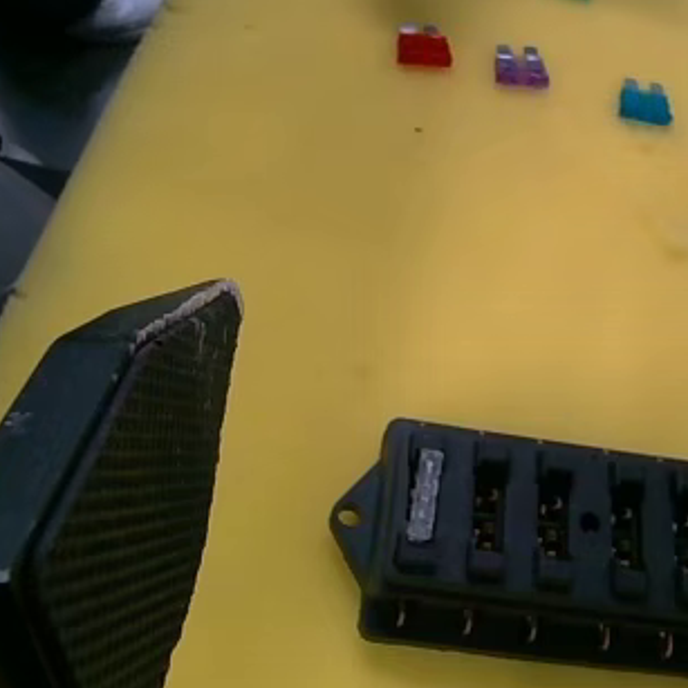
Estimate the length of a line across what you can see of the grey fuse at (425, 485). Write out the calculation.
True size ≈ 2.1 cm
Edges: (418, 543), (431, 448)
Apparent size = √((431 - 418)² + (543 - 448)²) = 96 px
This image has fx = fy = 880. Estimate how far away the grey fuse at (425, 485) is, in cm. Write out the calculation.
Distance from the camera = focal length × true size / apparent size = 880 × 2.1 / 96 = 19.2 cm
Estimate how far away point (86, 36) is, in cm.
105.7
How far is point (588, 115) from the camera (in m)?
0.30
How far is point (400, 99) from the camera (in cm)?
28.9
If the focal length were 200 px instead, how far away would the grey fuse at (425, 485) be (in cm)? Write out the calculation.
Distance from the camera = focal length × true size / apparent size = 200 × 2.1 / 96 = 4.4 cm
